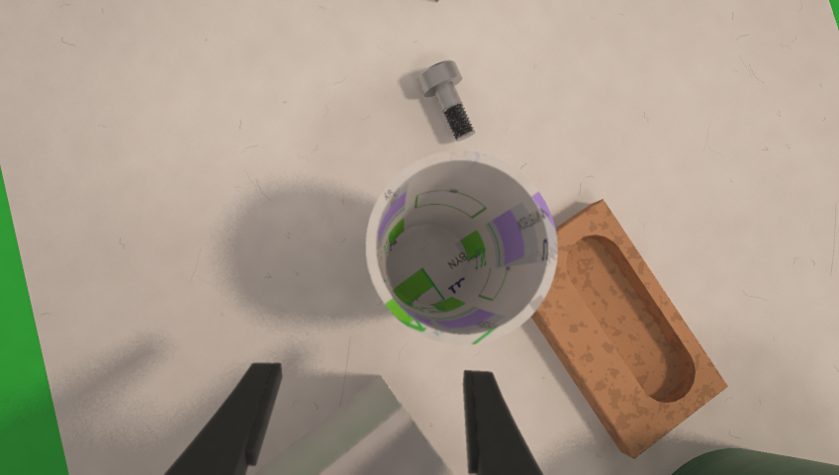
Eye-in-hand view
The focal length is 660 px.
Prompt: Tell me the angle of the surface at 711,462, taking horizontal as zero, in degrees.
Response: 84°.

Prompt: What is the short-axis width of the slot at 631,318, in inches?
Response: 0.9in.

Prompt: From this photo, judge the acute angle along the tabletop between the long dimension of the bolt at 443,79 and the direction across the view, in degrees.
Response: 66°.

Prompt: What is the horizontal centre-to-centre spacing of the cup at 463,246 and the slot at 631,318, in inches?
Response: 2.9in.

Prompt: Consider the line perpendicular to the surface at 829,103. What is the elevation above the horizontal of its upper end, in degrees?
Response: 90°.

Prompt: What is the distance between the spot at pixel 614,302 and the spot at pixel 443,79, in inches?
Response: 4.0in.

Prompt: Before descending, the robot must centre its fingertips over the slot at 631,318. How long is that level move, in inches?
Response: 3.7in.

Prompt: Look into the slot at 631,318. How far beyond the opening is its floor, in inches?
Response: 0.4in.

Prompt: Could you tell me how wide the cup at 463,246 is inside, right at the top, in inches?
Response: 1.7in.

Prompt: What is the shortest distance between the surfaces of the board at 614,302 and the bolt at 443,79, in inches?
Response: 1.8in.

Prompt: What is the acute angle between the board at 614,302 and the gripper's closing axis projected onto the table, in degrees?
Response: 54°.

